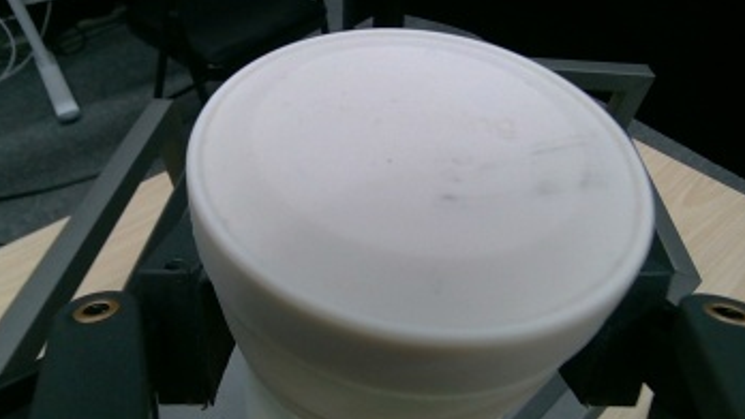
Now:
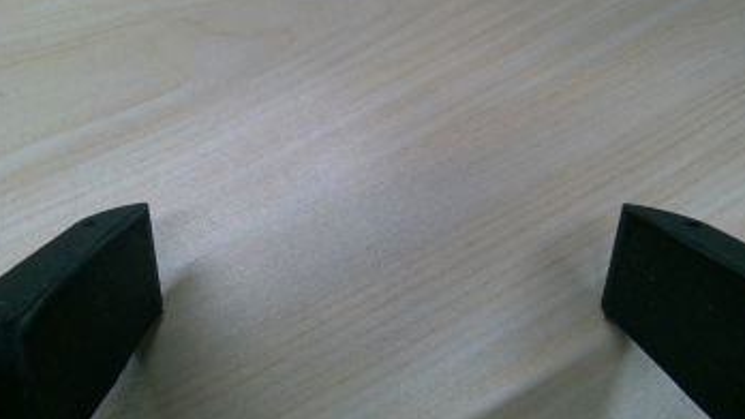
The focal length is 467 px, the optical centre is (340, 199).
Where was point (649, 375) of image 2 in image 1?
out of view
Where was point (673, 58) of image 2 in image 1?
out of view
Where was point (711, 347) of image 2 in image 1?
on the gripper
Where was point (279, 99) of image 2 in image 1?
out of view
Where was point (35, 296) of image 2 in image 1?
on the gripper
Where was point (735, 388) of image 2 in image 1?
on the gripper
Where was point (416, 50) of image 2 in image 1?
out of view
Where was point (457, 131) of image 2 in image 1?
out of view
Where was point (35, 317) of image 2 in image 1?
on the gripper
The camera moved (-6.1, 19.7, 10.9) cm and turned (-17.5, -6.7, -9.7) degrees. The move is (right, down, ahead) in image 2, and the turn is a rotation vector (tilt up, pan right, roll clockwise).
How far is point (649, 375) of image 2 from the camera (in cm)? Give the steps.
Match in image 1: out of view, so can't triangulate
Depth: about 9.0 cm
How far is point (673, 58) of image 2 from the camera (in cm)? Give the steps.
Match in image 1: out of view, so can't triangulate
Depth: about 14.6 cm
